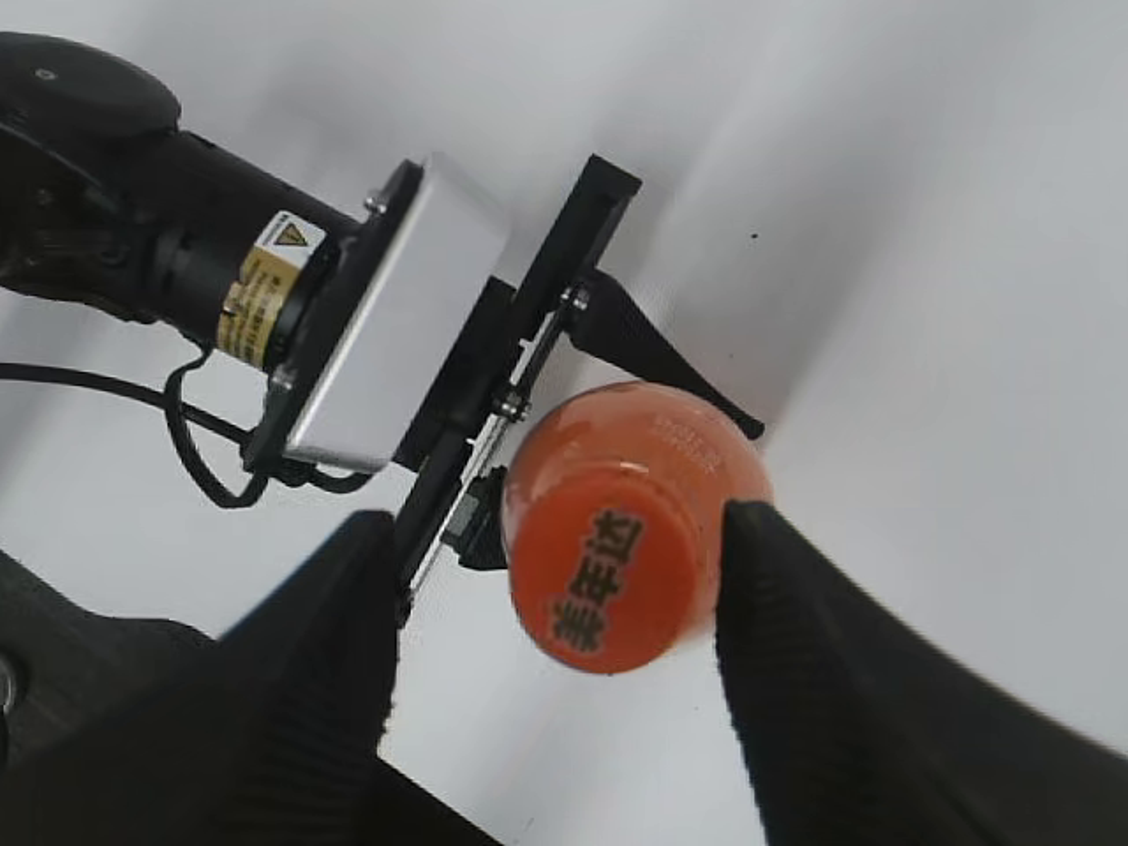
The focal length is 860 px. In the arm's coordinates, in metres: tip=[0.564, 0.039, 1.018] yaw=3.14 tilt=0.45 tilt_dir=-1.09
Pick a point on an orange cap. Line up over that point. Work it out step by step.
Orange cap: pixel (605, 559)
Going straight down, the gripper lands at: (576, 552)
Offset right in the image ≈ 0.004 m
Offset up in the image ≈ -0.001 m
Image right, in the arm's axes = (cos(yaw), sin(yaw)) = (cos(3.14), sin(3.14)) = (-1.000, 0.002)
Image up, in the arm's axes = (-sin(yaw), cos(yaw)) = (-0.002, -1.000)
Move = offset right × image right + offset up × image up = 0.004 × (-1.000, 0.002) + (-0.001) × (-0.002, -1.000) = (-0.004, 0.001) m
Goal = tip + move = (0.564, 0.039) + (-0.004, 0.001) = (0.560, 0.040) m
Distance to move = √((-0.004)² + 0.001²) = 0.004 m
Lined up before the move (within 0.02 m)? 0.004 < 0.02, so yes
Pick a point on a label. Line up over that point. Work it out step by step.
Label: pixel (291, 238)
Going straight down, the gripper lands at: (576, 552)
Offset right in the image ≈ -0.103 m
Offset up in the image ≈ 0.066 m
Image right, in the arm's axes = (cos(yaw), sin(yaw)) = (cos(3.14), sin(3.14)) = (-1.000, 0.002)
Image up, in the arm's axes = (-sin(yaw), cos(yaw)) = (-0.002, -1.000)
Move = offset right × image right + offset up × image up = -0.103 × (-1.000, 0.002) + 0.066 × (-0.002, -1.000) = (0.103, -0.066) m
Goal = tip + move = (0.564, 0.039) + (0.103, -0.066) = (0.667, -0.027) m
Distance to move = √(0.103² + (-0.066)²) = 0.122 m
Lined up before the move (within 0.02 m)? 0.122 ≥ 0.02, so no
